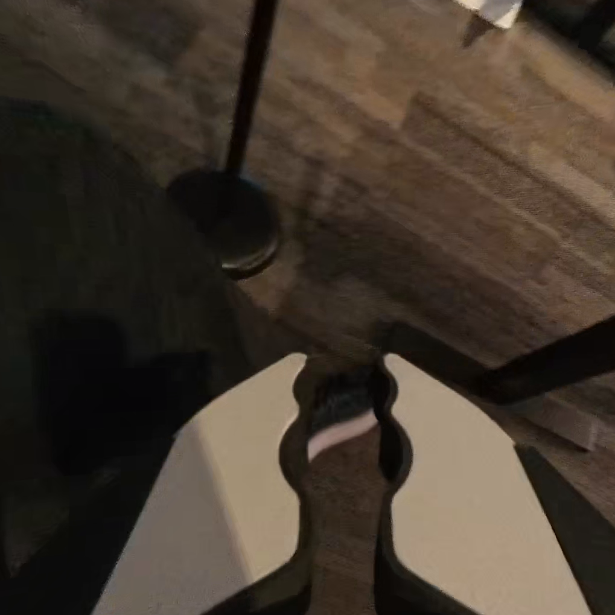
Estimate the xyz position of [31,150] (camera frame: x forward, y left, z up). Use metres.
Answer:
(0.211, 0.104, 0.055)

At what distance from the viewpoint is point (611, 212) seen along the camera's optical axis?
1.44 meters

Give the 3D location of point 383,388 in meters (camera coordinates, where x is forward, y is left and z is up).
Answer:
(0.119, -0.020, -0.022)

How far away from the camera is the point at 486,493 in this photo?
0.08 meters

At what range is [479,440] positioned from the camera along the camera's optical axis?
0.297ft

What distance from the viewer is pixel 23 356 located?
0.566 ft

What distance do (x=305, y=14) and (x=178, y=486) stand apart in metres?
1.49

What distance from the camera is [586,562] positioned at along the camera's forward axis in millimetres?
63

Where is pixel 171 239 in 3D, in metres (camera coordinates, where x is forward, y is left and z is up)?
(0.233, 0.059, 0.026)

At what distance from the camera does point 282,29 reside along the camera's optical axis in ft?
4.38

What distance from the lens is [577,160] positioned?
1.48 meters

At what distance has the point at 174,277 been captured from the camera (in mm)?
226

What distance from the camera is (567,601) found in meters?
0.06
